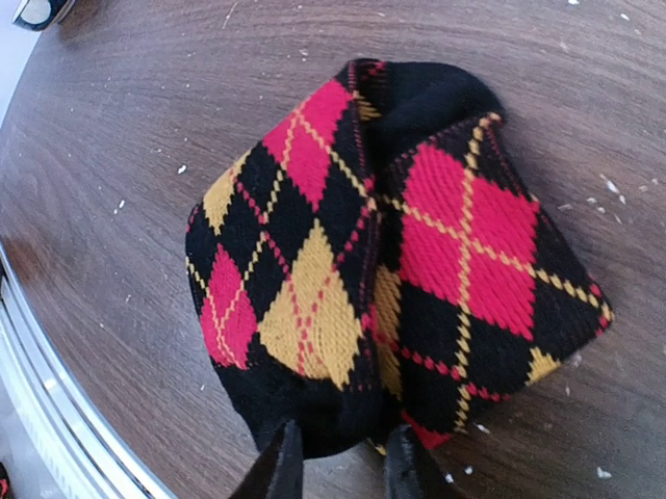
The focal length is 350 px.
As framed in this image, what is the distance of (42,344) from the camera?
20.3 cm

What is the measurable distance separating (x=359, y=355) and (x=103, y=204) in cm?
17.7

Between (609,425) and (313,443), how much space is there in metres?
0.092

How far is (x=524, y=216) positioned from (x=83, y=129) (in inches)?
10.80

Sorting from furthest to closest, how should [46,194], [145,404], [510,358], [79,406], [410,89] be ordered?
1. [46,194]
2. [79,406]
3. [145,404]
4. [410,89]
5. [510,358]

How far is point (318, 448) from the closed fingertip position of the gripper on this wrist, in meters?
0.009

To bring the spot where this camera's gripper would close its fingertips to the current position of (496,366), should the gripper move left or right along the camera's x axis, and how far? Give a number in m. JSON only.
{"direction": "right", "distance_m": 0.038}

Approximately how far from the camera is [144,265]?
15.4 cm

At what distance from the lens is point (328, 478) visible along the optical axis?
10.9cm

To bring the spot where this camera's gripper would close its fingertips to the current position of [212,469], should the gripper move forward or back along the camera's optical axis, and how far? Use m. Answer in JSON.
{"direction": "forward", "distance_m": 0.036}

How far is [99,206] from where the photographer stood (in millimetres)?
178

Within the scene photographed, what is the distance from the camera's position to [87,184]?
0.187 metres

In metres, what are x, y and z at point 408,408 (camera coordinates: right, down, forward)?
(0.019, 0.044, 0.089)

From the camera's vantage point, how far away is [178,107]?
0.158m

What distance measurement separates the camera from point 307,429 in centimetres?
9.3

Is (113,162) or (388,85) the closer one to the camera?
(388,85)

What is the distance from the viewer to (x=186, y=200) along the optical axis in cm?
14.6

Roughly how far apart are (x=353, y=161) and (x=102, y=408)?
0.658 ft

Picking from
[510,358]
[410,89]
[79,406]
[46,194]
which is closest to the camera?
[510,358]

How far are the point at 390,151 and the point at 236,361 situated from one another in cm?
8.1

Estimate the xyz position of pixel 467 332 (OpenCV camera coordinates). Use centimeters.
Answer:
(3.2, 2.1, 8.2)

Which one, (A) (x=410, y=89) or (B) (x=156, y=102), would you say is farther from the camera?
(B) (x=156, y=102)

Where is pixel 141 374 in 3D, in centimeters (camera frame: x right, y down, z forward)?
(-9.9, 6.4, 15.0)

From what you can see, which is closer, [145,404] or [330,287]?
[330,287]

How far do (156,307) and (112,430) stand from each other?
94 millimetres

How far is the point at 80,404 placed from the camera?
0.174m

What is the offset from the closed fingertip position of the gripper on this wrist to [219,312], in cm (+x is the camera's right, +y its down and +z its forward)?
(-4.2, -3.3, 2.1)
